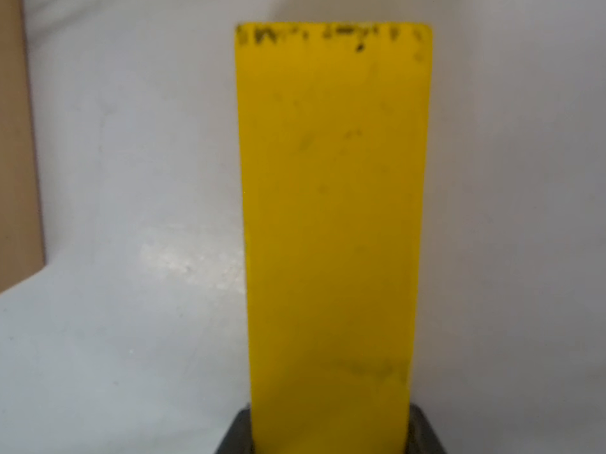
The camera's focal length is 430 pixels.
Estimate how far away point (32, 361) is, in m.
0.108
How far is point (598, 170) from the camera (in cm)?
7.7
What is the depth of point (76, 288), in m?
0.100
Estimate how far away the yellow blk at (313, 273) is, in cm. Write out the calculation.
Physical span ~ 2.9 cm
Edge pixels: (245, 273), (418, 273)
Apparent span = 418 - 245 = 173 px
Distance = focal length * physical span / apparent span = 430 * 2.9 / 173 = 7.2 cm
